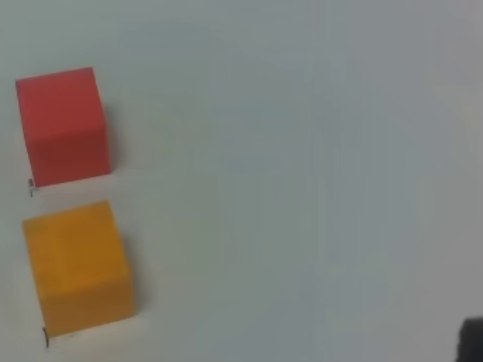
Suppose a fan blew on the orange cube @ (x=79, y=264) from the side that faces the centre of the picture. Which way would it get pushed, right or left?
left
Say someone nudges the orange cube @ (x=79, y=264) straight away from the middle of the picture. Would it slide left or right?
left
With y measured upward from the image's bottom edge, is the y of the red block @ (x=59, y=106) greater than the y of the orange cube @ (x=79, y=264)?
yes
